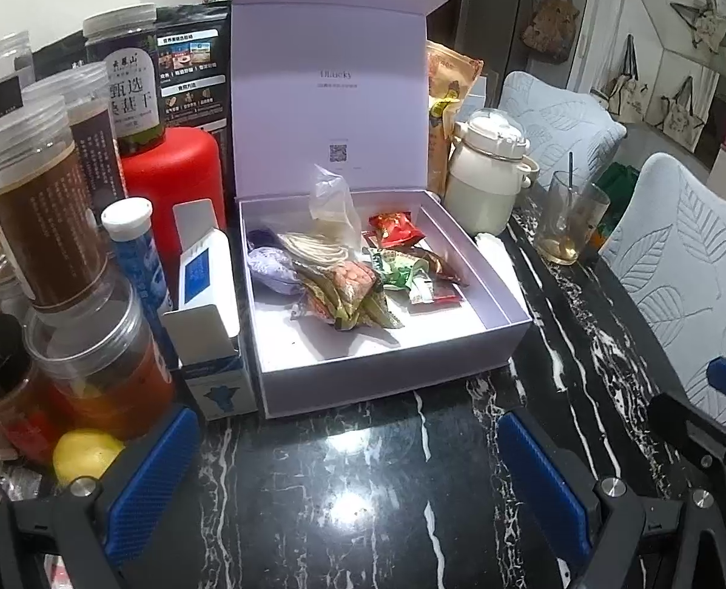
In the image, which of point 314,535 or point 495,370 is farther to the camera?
point 495,370

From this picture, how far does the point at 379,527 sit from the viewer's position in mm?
212

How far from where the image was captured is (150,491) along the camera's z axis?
7.1cm

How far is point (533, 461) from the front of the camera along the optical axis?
8.4cm

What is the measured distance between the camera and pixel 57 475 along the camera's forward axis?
0.510ft

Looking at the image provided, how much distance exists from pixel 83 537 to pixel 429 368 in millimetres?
259

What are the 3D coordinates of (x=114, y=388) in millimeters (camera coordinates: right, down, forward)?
(-148, 56, 182)

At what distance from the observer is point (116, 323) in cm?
17.5

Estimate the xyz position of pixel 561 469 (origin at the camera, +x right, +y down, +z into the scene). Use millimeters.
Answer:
(49, 42, 75)

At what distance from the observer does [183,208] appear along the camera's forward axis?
25.2cm

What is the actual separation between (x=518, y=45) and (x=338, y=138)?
3.000m

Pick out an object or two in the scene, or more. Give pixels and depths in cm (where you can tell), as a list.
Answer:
- red canister (174, 176): 23.9 cm
- lilac box (395, 370): 26.7 cm
- clear bag (332, 206)
- purple pouch (271, 270): 32.3 cm
- small white-blue carton (210, 316): 18.4 cm
- red packet (395, 231): 40.2 cm

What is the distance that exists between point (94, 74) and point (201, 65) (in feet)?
0.600

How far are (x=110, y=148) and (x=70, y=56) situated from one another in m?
0.167

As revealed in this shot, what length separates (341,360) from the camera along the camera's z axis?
23.9cm

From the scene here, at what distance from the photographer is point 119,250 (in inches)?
7.56

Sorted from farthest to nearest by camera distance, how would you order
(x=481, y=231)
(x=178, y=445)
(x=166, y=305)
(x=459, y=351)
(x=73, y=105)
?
(x=481, y=231), (x=459, y=351), (x=166, y=305), (x=73, y=105), (x=178, y=445)

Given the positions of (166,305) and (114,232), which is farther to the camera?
(166,305)
